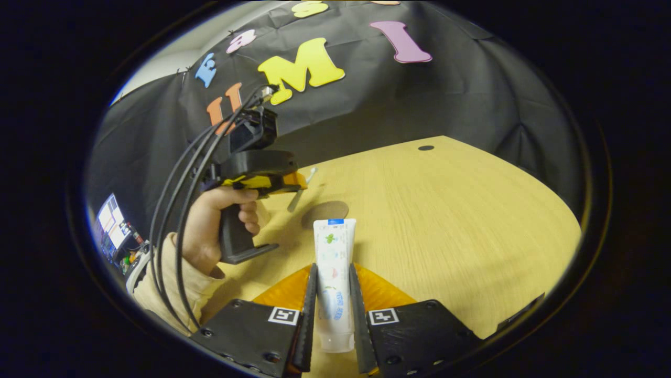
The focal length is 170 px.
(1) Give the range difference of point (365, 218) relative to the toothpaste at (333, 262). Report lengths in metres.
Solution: 0.129
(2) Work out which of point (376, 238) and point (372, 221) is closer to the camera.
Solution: point (376, 238)
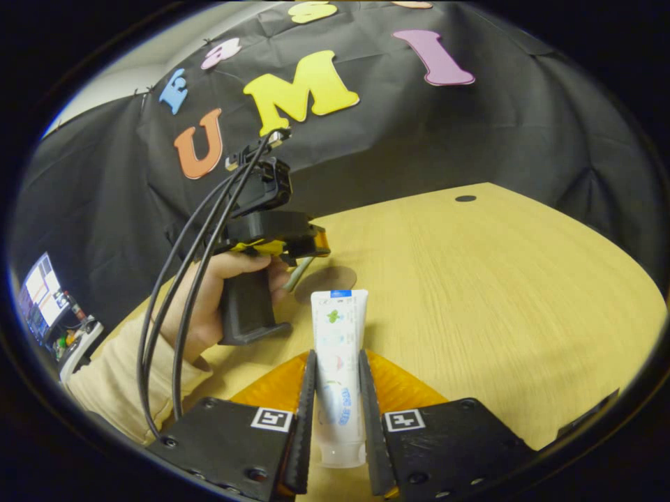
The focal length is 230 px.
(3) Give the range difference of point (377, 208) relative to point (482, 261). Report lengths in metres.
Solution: 0.376
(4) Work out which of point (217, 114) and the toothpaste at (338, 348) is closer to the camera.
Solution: toothpaste at (338, 348)
